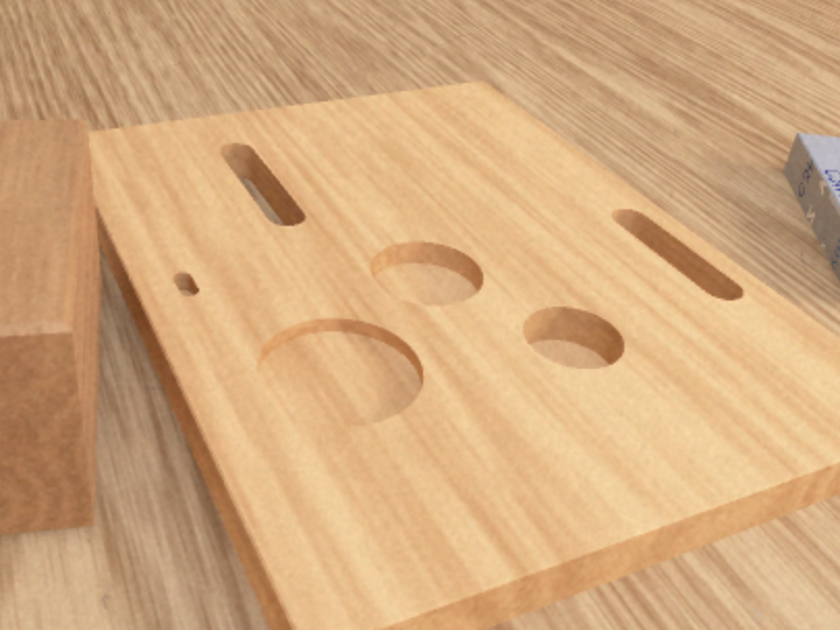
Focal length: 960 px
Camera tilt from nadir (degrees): 54
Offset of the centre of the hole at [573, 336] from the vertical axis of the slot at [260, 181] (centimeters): 10
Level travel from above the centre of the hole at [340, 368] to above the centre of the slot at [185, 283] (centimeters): 5
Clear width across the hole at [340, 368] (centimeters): 4
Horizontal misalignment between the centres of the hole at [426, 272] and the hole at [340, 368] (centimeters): 5
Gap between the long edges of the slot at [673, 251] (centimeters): 1
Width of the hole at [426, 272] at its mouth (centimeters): 3
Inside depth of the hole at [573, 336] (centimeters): 1
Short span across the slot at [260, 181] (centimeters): 1
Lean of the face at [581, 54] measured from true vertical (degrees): 90
